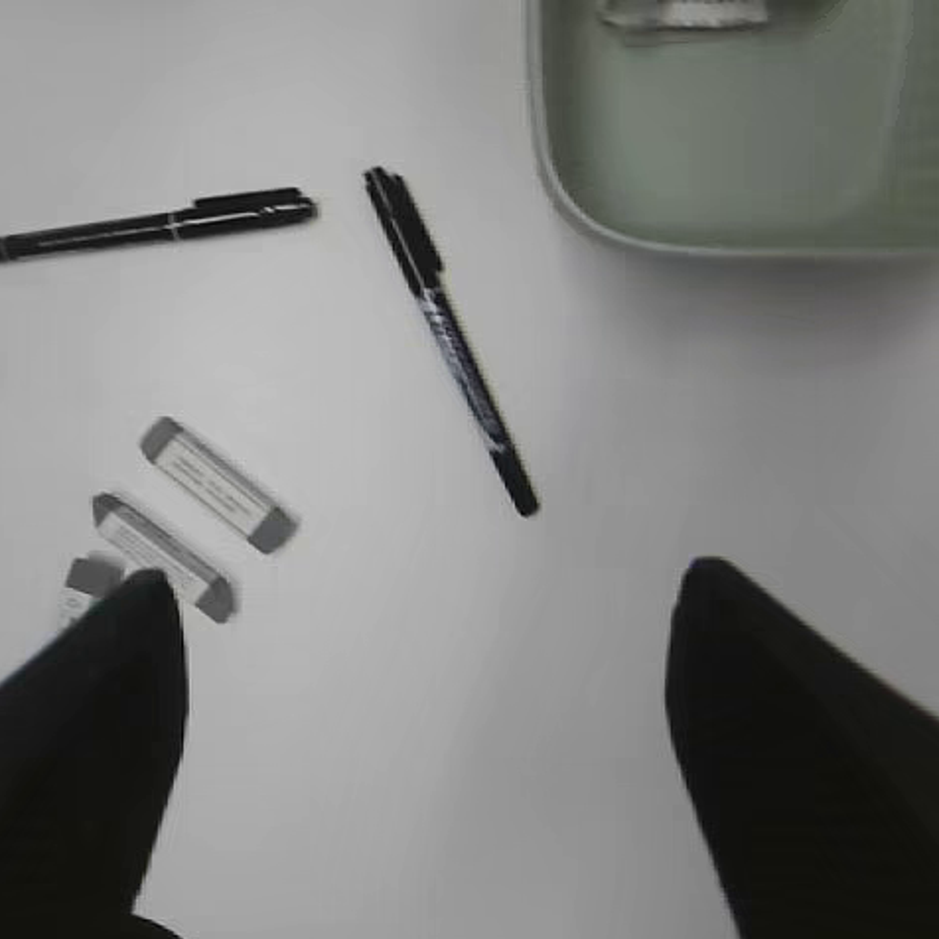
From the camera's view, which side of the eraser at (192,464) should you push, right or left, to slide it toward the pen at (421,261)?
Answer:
Left
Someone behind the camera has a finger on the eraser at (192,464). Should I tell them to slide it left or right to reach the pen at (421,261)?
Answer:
Right
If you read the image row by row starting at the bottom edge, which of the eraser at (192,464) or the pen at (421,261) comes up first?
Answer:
The eraser
